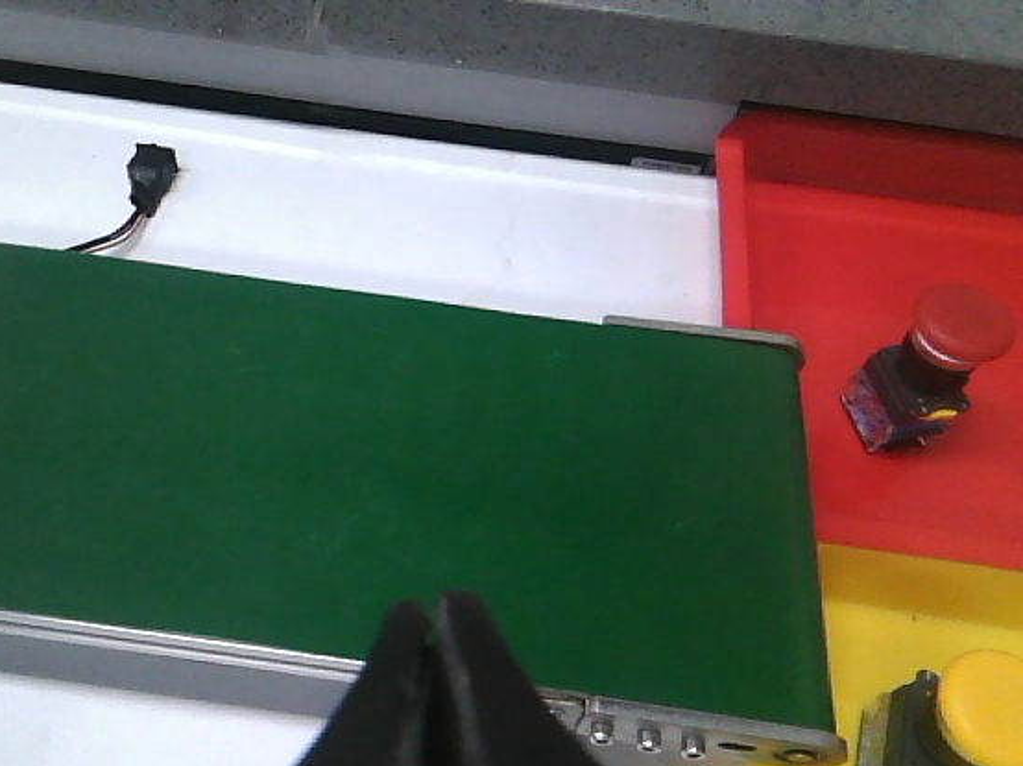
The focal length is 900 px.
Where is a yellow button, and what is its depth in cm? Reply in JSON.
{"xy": [953, 728], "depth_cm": 27.9}
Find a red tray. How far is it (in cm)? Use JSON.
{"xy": [839, 220], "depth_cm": 48.0}
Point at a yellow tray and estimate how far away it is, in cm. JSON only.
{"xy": [876, 610], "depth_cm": 35.9}
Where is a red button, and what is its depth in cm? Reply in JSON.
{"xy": [927, 364], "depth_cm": 35.7}
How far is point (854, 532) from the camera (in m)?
0.346
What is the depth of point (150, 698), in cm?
33.9
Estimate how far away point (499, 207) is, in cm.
48.1
